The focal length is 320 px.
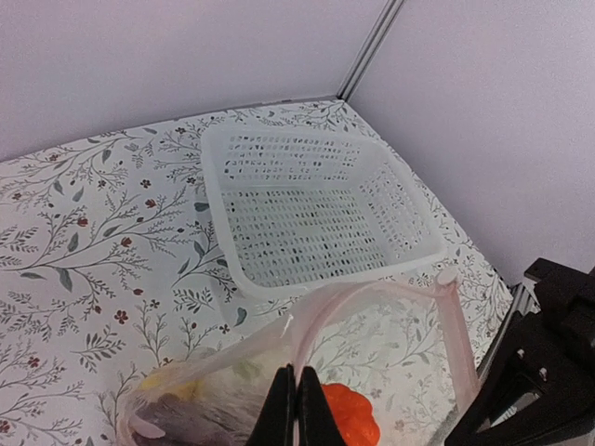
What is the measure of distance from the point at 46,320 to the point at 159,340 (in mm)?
146

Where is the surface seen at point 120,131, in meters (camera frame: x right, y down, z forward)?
(-0.311, -0.156, 0.494)

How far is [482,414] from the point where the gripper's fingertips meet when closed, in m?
0.116

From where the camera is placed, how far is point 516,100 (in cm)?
56.1

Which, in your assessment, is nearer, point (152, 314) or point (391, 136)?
point (152, 314)

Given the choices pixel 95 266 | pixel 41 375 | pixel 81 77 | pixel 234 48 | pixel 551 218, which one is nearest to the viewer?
pixel 41 375

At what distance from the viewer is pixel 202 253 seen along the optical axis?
423mm

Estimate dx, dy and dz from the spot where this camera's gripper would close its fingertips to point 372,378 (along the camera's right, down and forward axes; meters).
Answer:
(0.105, 0.164, 0.289)

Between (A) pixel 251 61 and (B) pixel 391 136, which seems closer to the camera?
(A) pixel 251 61

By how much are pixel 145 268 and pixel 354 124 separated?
2.057ft

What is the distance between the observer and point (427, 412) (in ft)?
1.247

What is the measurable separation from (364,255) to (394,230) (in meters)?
0.072

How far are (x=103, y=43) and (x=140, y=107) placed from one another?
15.4cm

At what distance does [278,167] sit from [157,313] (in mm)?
301

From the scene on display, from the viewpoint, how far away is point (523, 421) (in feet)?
0.320

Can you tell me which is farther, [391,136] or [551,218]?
[391,136]

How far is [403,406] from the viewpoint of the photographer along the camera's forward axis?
37.5 centimetres

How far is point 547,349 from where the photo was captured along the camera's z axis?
0.365 feet

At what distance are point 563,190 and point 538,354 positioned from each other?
66.3cm

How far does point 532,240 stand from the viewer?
628 millimetres

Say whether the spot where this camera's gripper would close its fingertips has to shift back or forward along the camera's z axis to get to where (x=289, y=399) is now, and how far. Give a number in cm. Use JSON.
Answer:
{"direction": "back", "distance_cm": 1.9}

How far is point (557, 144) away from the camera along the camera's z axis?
521 millimetres

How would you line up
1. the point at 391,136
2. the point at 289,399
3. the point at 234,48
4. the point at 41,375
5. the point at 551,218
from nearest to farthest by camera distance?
1. the point at 289,399
2. the point at 41,375
3. the point at 234,48
4. the point at 551,218
5. the point at 391,136

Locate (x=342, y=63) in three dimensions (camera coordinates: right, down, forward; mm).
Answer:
(129, -417, 775)

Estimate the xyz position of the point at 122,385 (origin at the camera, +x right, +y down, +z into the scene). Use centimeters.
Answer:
(-19.2, 18.5, 28.5)

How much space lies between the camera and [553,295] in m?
0.115

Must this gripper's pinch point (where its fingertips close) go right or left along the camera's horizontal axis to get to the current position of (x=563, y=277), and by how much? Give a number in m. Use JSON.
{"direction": "right", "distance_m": 0.129}
